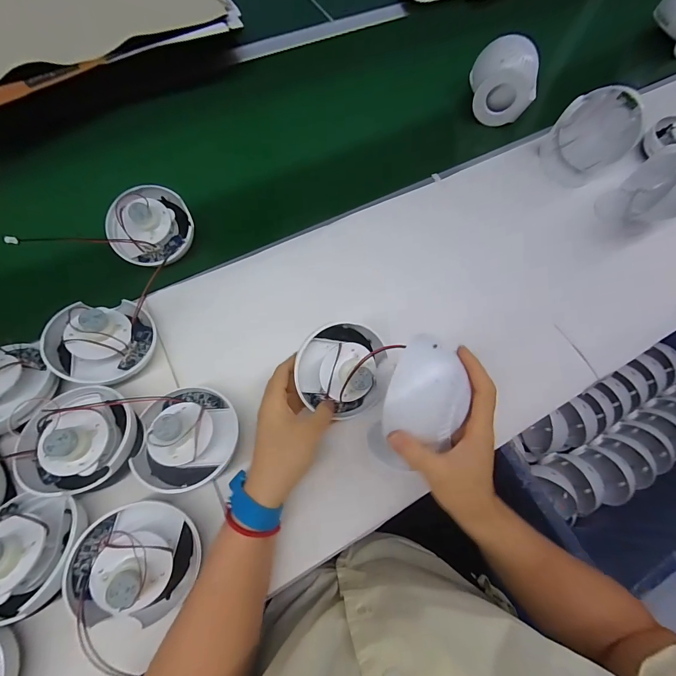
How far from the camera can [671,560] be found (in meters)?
0.507

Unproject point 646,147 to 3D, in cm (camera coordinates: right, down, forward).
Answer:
(53.4, -33.0, 57.0)

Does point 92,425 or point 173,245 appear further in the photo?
point 173,245

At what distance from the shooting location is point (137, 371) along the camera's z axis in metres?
0.375

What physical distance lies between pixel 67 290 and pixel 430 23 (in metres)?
0.900

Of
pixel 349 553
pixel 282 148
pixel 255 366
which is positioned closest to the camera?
pixel 349 553

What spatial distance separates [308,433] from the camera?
1.072ft

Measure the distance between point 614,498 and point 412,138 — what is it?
0.825m

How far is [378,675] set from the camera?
0.678ft

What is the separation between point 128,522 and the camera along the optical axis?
1.040 ft

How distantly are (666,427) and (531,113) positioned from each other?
110.6cm

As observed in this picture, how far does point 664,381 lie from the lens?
69.0 cm

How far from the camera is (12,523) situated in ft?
0.996

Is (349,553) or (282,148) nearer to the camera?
(349,553)

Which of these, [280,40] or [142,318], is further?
[280,40]

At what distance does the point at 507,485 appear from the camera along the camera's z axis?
555 millimetres

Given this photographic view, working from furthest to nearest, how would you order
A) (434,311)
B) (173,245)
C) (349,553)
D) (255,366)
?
(434,311) → (255,366) → (173,245) → (349,553)

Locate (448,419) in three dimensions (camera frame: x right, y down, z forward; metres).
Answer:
(0.093, 0.069, 0.278)

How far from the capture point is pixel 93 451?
0.324m

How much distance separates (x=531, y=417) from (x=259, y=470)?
346 mm

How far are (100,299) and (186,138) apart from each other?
377 millimetres

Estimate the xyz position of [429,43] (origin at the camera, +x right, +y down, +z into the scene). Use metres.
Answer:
(0.205, -0.662, 0.741)

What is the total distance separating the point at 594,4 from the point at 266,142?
1013 mm
